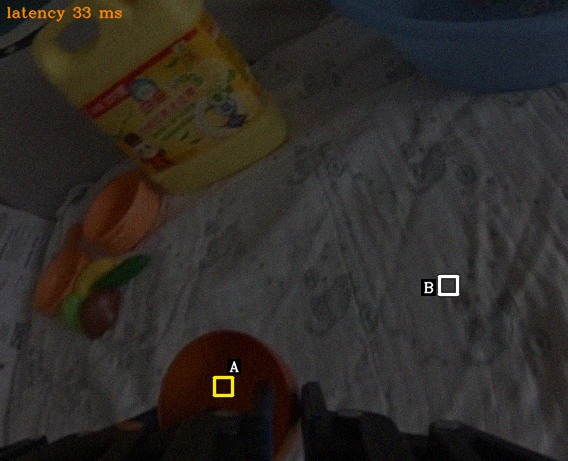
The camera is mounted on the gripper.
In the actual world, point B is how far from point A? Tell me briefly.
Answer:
Point B and point A are 16.1 cm apart.
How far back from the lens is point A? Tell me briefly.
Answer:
In camera coordinates, point A has a depth of 16.0 cm.
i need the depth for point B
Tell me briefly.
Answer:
The estimated depth of point B from the camera is 26.0 cm.
